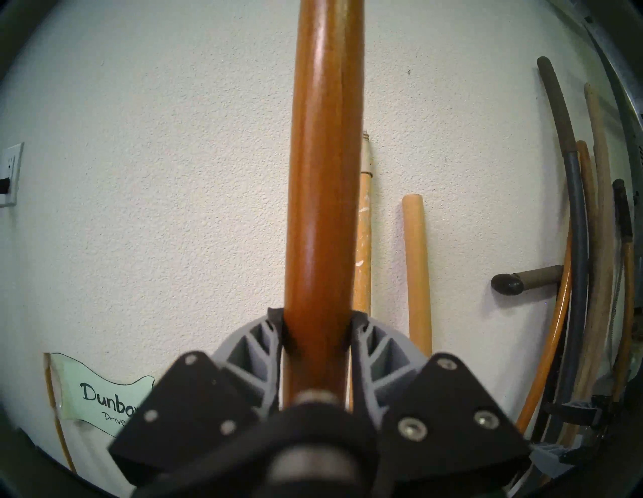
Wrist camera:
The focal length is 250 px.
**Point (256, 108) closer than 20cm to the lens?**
no

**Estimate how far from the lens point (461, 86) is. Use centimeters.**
38.2cm, roughly.

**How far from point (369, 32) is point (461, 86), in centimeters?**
It comes to 18.6cm.

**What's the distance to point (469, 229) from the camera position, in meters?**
The camera is 0.399m from point (469, 229).

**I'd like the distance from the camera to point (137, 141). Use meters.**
0.313m, roughly.

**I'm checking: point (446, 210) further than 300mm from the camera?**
yes

